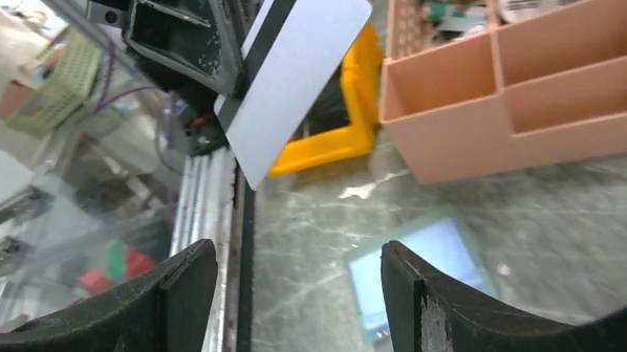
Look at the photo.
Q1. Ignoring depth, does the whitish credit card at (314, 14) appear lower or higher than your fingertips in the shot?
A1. Higher.

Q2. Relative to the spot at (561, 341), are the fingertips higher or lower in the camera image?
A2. Higher.

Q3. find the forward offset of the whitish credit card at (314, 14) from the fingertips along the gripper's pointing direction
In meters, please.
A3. 0.058

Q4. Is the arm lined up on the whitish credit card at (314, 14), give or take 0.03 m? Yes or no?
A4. No.

